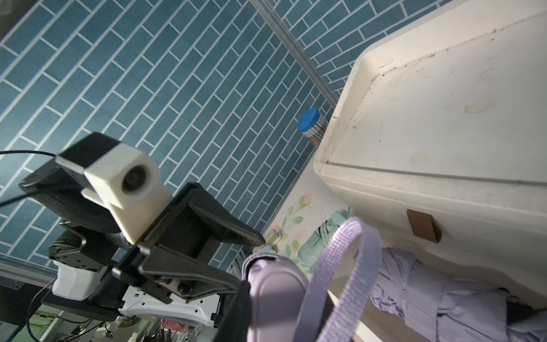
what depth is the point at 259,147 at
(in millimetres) About 759 mm
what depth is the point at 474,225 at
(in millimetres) About 141 mm
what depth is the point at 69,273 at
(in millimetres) About 326 mm
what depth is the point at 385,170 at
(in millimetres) About 199 mm
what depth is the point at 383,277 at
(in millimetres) About 239 mm
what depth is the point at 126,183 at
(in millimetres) About 124 mm
